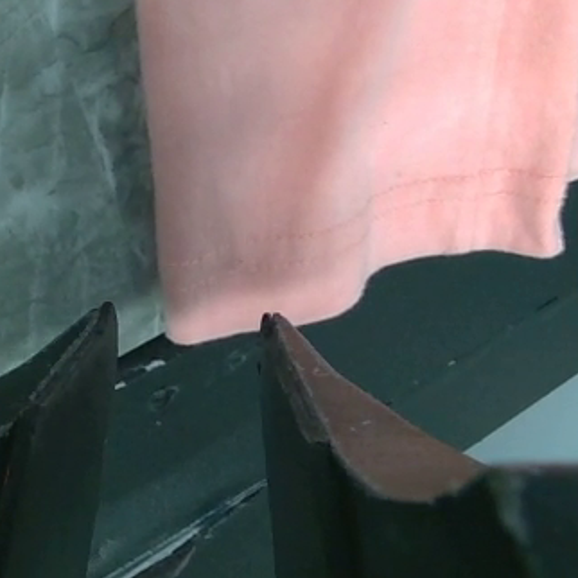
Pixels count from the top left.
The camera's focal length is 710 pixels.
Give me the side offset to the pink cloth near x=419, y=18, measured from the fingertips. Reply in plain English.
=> About 5.4 centimetres to the right.
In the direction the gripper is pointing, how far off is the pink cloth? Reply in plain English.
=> Approximately 6.9 centimetres.
